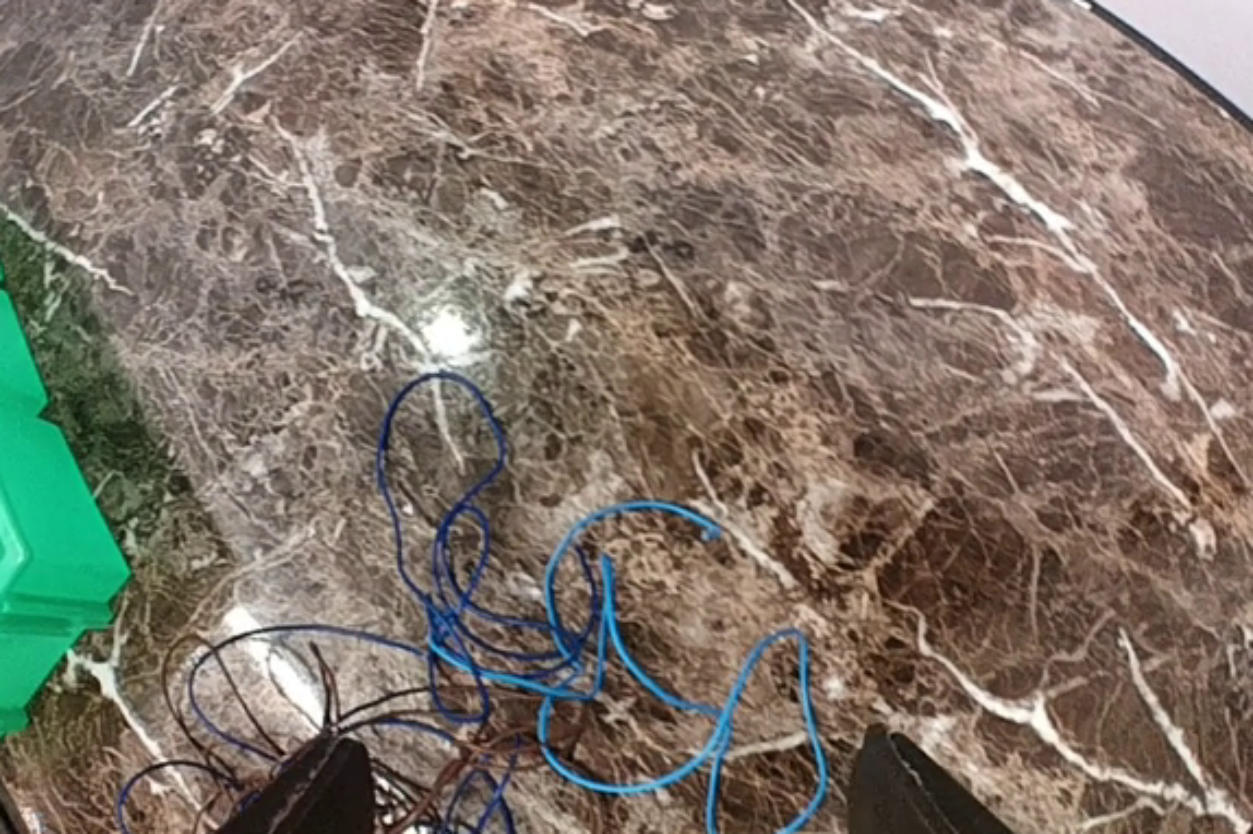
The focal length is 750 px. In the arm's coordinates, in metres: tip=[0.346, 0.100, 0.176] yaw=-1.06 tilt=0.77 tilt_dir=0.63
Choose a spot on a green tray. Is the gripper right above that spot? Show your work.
Green tray: pixel (29, 568)
Going straight down, the gripper lands at: (667, 692)
Gap right in the picture: about -0.235 m
Gap up in the picture: about 0.029 m
Picture right, in the arm's axes = (cos(yaw), sin(yaw)) = (cos(-1.06), sin(-1.06)) = (0.489, -0.872)
Picture up, in the arm's axes = (-sin(yaw), cos(yaw)) = (0.872, 0.489)
Move = gap right * picture right + gap up * picture up = -0.235 * (0.489, -0.872) + 0.029 * (0.872, 0.489) = (-0.090, 0.219) m
Goal = tip + move = (0.346, 0.100) + (-0.090, 0.219) = (0.256, 0.319) m
Distance to move = sqrt((-0.090)^2 + 0.219^2) = 0.237 m
Lined up (within 0.02 m)? 0.237 >= 0.02, so no
